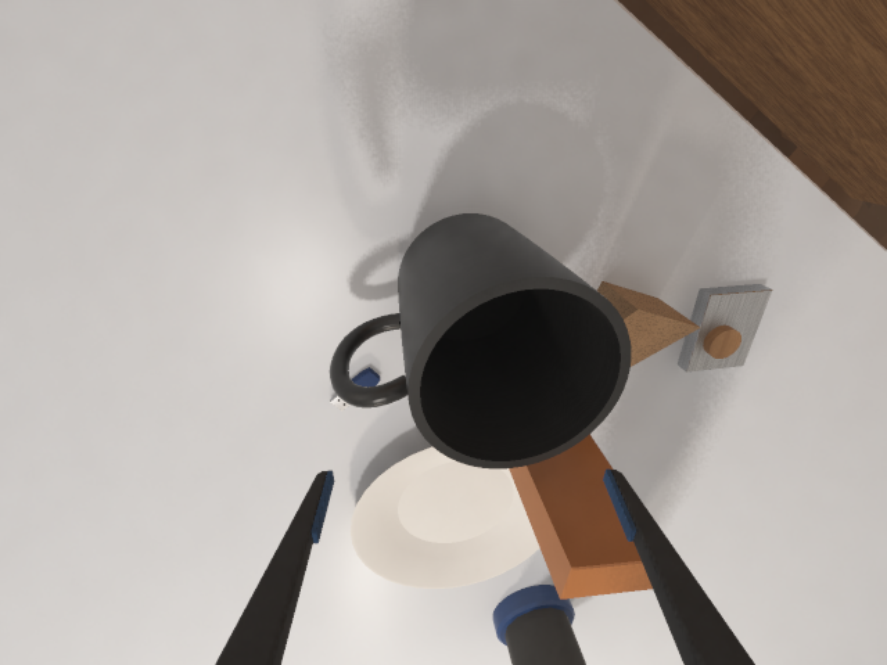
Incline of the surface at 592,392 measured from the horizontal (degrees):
89
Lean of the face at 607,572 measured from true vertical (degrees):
89
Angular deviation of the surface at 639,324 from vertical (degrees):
57
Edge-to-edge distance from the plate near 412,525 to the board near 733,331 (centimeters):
13
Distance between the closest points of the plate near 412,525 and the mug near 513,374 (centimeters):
7
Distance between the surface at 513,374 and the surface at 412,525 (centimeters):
21
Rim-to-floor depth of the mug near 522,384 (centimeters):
11
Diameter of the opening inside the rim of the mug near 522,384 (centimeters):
9
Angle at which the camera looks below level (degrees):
60
